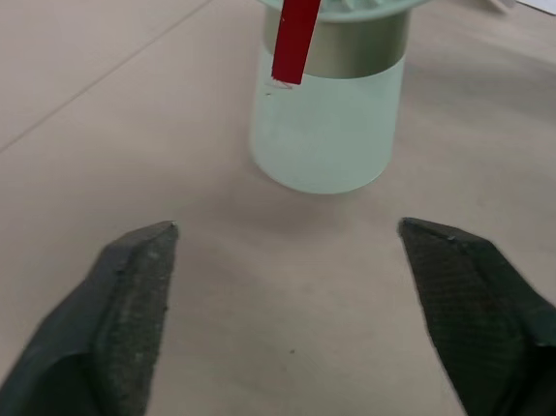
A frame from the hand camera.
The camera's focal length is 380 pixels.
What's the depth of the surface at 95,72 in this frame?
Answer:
11.4 inches.
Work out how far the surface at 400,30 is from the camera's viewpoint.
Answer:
6.4 inches.
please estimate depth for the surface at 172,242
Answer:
3.8 inches.
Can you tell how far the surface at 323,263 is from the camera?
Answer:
7.9 inches.
